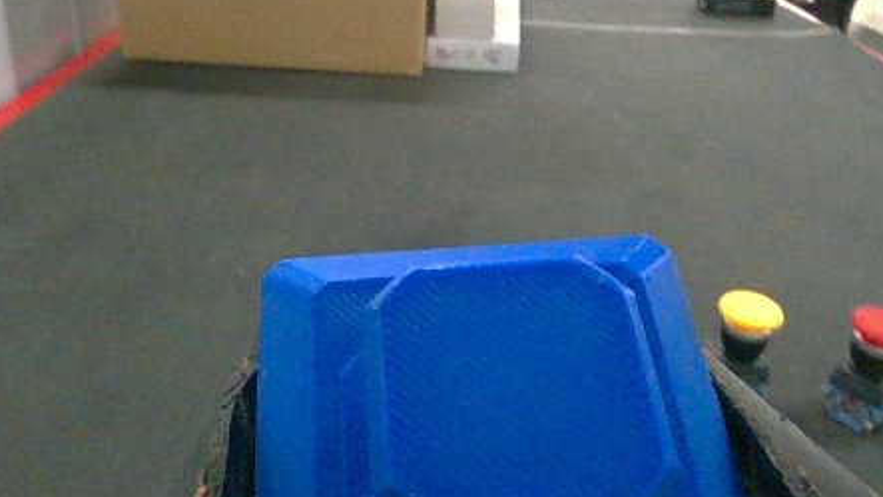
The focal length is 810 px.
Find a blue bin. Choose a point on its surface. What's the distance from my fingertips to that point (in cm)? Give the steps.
Where the fingertips would meet: at (463, 367), depth ~ 10.0 cm
Blue bin: at (497, 464), depth ~ 6.9 cm
Forward = object depth - fingertip depth = 6.9 - 10.0 = -3.1 cm
Right of the fingertips ~ 0.0 cm
Down from the fingertips ~ 0.1 cm
Distance = sqrt(forward**2 + right**2 + down**2) = sqrt((-3.1)**2 + 0.0**2 + 0.1**2) = 3.1 cm
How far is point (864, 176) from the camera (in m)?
0.902
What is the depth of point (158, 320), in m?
0.627
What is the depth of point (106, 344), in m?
0.599
